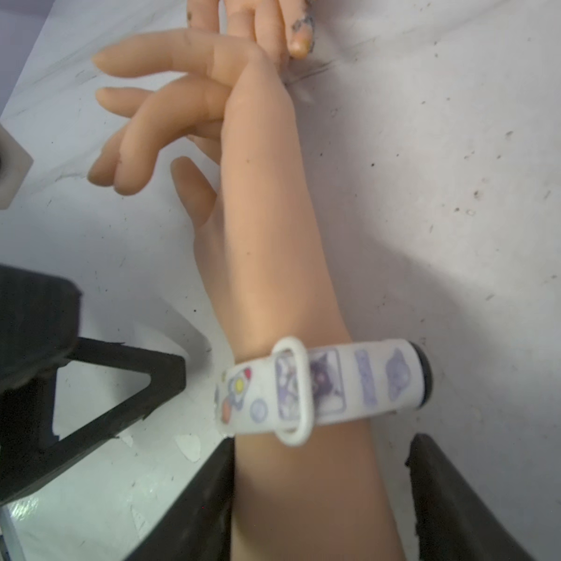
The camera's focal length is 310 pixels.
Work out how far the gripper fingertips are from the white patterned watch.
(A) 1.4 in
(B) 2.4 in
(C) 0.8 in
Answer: A
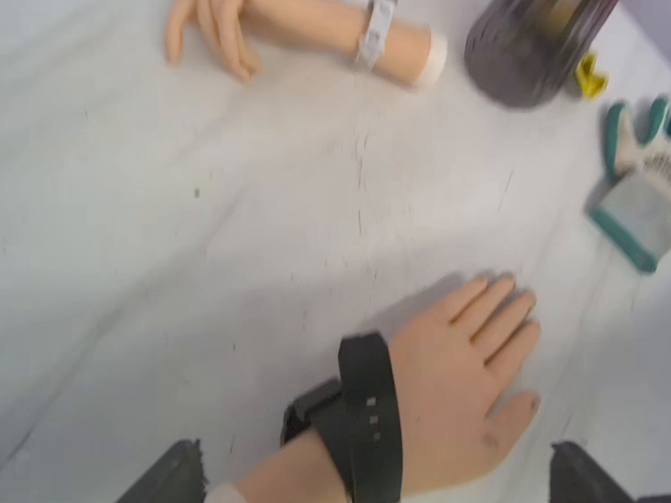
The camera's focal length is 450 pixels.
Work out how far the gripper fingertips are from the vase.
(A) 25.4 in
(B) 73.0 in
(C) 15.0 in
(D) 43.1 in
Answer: C
